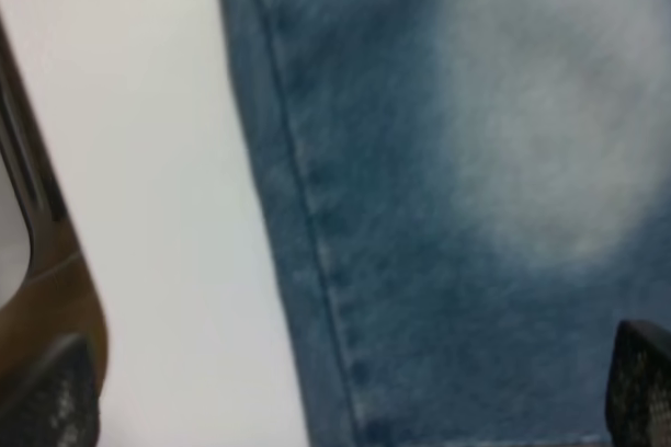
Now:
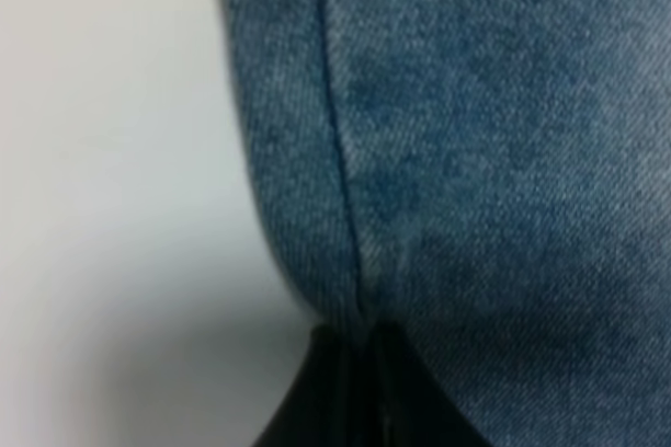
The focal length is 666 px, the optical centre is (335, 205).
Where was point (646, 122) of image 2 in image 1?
[448, 178]
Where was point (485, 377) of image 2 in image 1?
[395, 320]
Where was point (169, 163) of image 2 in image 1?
[225, 221]
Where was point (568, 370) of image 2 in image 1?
[438, 311]
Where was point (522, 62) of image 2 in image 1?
[385, 157]
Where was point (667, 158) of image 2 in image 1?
[462, 195]
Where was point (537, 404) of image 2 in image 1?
[426, 333]
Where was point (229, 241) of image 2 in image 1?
[256, 259]
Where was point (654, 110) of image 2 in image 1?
[450, 173]
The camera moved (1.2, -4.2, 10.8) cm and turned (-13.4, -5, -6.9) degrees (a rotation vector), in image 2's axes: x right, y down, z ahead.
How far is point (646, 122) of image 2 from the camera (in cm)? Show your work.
Match in image 1: (448, 178)
Lens distortion: small
With the camera's turn undone = (448, 178) rotated by (13.4, 5, 6.9) degrees = (526, 34)
Parallax in x = 526 − 646 = -120 px
Pixels from centre = 526 − 335 = 191 px
Depth = (focal length × move right − pixels from centre × move ahead) / parallax = (666 × 1.2 − 191 × 10.8) / (-120) = (799.2 − 2062.8) / (-120) = -1263.6 / (-120) = 10.5 cm
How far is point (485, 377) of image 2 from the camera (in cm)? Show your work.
Match in image 1: (395, 320)
Lens distortion: small
With the camera's turn undone = (395, 320) rotated by (13.4, 5, 6.9) degrees = (448, 174)
Parallax in y = 174 − 377 = -203 px
Pixels from centre = 174 − 205 = -31 px
Depth = (focal length × move down − pixels from centre × move ahead) / parallax = (666 × (-4.2) − (-31) × 10.8) / (-203) = (-2797.2 − (-334.8)) / (-203) = -2462.4 / (-203) = 12.1 cm
